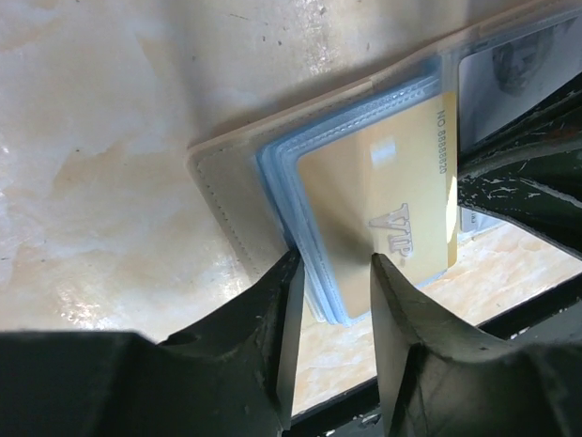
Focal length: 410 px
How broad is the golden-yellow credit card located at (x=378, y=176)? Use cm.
5.3
